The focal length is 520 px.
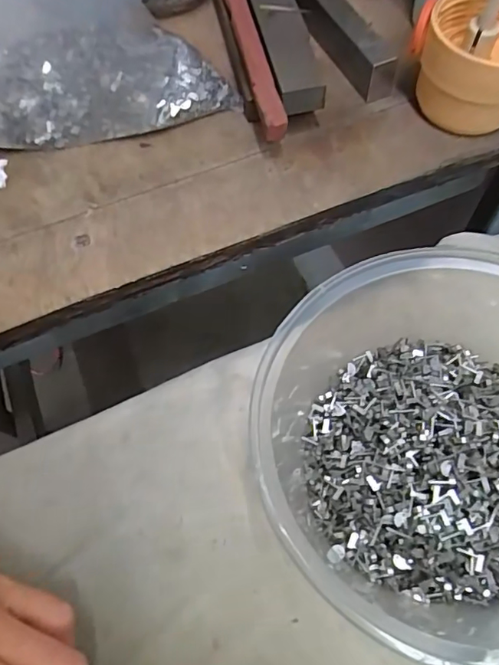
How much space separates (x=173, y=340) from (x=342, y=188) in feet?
0.46

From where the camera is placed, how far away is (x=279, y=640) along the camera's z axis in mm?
206

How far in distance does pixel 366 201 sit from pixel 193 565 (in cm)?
19.6

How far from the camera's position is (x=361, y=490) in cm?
20.9

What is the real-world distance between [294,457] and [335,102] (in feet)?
0.66

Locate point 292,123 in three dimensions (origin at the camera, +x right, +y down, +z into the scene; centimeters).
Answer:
(2.4, -11.8, 29.3)

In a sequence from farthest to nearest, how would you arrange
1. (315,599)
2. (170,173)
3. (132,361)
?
(132,361) → (170,173) → (315,599)

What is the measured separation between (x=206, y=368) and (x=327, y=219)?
101 millimetres

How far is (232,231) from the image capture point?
0.26 m

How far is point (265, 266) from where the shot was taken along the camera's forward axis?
1.068 feet

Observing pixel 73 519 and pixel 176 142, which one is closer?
pixel 73 519

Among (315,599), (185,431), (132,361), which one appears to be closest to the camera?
(315,599)

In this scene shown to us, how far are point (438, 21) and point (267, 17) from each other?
9.6 cm

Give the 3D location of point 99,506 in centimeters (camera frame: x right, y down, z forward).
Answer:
(-6.6, 7.7, 23.2)

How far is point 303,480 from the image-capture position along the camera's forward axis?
0.23 m

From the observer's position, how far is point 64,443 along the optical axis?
257 millimetres

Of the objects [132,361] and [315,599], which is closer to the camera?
[315,599]

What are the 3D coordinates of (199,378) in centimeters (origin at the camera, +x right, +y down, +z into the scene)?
(-2.5, 2.4, 27.0)

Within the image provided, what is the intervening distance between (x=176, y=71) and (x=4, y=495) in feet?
0.78

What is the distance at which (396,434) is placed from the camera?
0.21 meters

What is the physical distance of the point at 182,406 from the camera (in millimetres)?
261

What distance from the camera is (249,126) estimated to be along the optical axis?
0.30 metres
